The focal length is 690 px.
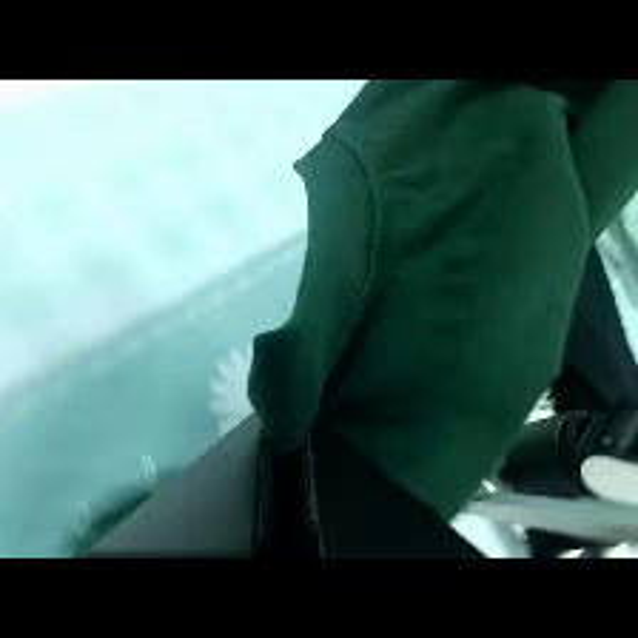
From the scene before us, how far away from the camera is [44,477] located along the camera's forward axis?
518 millimetres

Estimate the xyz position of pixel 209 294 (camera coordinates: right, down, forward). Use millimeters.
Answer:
(-84, -34, 656)

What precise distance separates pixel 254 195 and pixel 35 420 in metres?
0.332

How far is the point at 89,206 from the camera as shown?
2.071 ft

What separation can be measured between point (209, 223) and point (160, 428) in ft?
0.725

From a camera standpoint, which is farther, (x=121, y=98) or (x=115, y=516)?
(x=121, y=98)

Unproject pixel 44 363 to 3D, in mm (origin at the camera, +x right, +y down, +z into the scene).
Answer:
(-204, 27, 552)

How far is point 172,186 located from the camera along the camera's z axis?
68.4 cm

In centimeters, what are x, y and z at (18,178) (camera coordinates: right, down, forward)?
(-24.8, -13.6, 60.9)

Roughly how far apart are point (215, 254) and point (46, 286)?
6.58 inches

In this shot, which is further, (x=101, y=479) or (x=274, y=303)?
(x=274, y=303)

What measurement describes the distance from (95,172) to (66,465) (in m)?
0.282

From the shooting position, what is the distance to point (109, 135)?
2.212ft

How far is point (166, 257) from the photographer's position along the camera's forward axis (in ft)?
2.127

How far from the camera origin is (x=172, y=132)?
0.710 m

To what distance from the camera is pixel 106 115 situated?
2.233 ft

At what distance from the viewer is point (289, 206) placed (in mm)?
747

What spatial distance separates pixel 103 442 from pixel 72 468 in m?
0.032

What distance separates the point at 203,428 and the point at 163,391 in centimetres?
4.7

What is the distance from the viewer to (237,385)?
634mm

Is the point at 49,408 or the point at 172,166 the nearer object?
the point at 49,408
